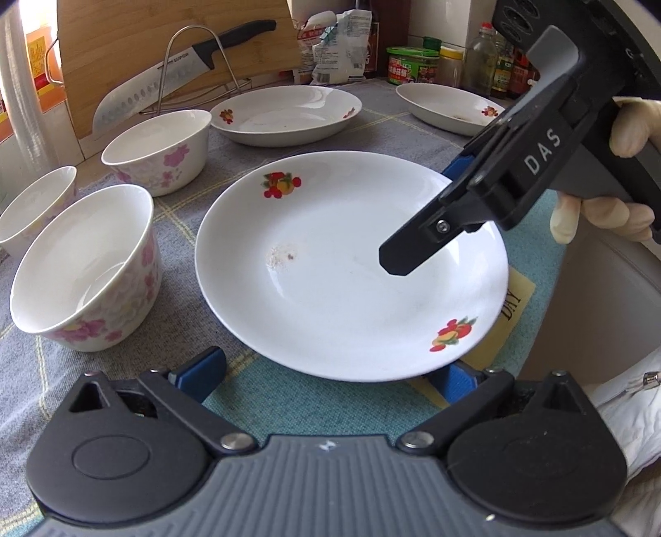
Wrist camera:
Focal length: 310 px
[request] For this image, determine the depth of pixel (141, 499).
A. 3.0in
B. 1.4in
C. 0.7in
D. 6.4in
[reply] B.
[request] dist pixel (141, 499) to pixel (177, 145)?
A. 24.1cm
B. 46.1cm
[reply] A.
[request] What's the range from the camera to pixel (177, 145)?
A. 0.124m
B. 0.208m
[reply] B.
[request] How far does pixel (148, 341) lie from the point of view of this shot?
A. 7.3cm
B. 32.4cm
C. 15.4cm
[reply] C.
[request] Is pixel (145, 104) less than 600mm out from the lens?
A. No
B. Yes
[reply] B.
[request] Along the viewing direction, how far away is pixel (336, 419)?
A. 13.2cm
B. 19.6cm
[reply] A.
